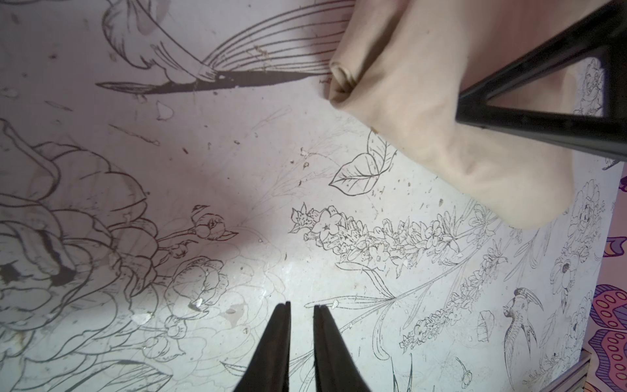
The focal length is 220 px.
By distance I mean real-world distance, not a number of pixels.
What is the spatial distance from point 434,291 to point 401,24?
0.198m

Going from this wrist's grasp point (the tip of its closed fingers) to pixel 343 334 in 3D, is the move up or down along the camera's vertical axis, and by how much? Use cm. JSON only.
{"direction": "down", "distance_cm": 4.6}

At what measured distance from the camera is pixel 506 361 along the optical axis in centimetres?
28.3

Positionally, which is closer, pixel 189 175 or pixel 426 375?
pixel 189 175

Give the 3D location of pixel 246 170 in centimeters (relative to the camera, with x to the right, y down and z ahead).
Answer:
(-3.0, -1.1, 11.6)

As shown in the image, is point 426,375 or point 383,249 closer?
point 383,249

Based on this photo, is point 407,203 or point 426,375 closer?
point 407,203

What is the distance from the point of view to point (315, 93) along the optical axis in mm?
125

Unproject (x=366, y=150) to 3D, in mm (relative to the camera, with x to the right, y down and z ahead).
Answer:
(42, -26, 146)

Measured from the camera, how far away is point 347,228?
14.8 centimetres

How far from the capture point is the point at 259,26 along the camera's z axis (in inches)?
4.30

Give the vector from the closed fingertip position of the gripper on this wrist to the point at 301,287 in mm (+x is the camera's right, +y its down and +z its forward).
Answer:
(-2, 6, 44)

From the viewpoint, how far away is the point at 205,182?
4.27 inches

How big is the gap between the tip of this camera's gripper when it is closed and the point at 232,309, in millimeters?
50

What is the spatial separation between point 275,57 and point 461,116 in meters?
0.099

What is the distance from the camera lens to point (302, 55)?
0.393ft

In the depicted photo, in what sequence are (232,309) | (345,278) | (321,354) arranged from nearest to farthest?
(321,354), (232,309), (345,278)

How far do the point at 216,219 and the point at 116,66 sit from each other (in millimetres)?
72

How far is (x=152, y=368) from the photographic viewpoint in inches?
4.33

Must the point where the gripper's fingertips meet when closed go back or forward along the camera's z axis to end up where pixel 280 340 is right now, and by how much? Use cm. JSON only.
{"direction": "back", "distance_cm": 2.2}

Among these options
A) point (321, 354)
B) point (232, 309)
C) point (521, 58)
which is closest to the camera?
point (321, 354)

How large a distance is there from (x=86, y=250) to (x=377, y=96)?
14.4 cm

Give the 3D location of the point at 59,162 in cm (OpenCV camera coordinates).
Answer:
(-9.6, -1.1, 8.6)

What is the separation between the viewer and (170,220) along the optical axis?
0.104 m

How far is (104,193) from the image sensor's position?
93 mm
